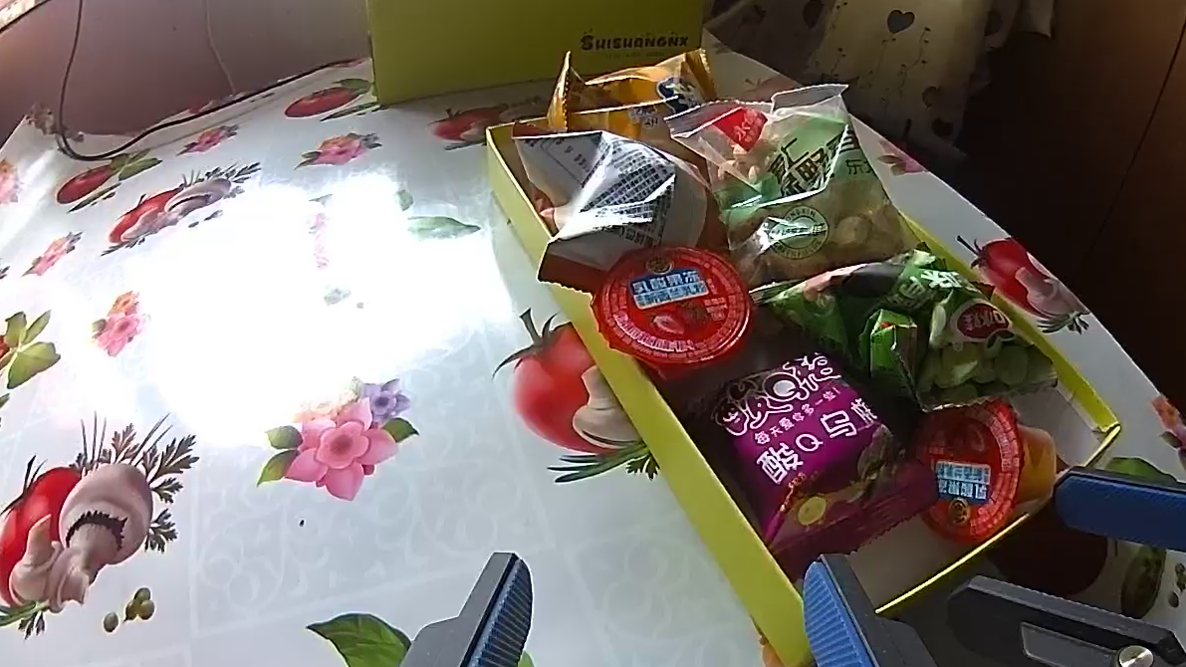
Which would be harder to squeeze onto a nearly full shelf, the yellow-green box at (x=486, y=29) or the red cup lid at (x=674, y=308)?
=> the yellow-green box
Splitting the photo down the middle, which half would be wrong to throw away if the purple packet at (x=824, y=474) is needed, left or right?
=> right
Which item needs a wide doorway for the arm to carry it through, the red cup lid or the yellow-green box at (x=486, y=29)?
=> the yellow-green box
